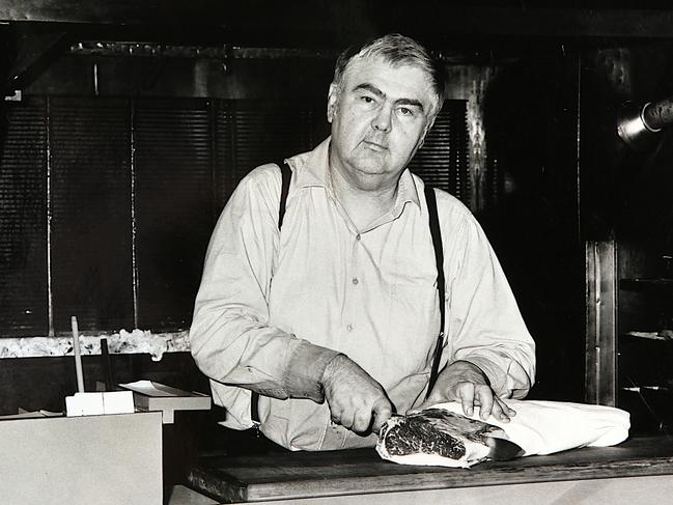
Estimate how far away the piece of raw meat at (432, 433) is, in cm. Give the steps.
Opposite edges: (379, 430), (505, 437)
True size ≈ 23.9 cm
Size in pixels = sqrt((505 - 379)^2 + (437 - 430)^2) = 126 px
Focal length ≈ 950 px
Distance = focal length * true size / size in pixels = 950 * 23.9 / 126 = 180.2 cm
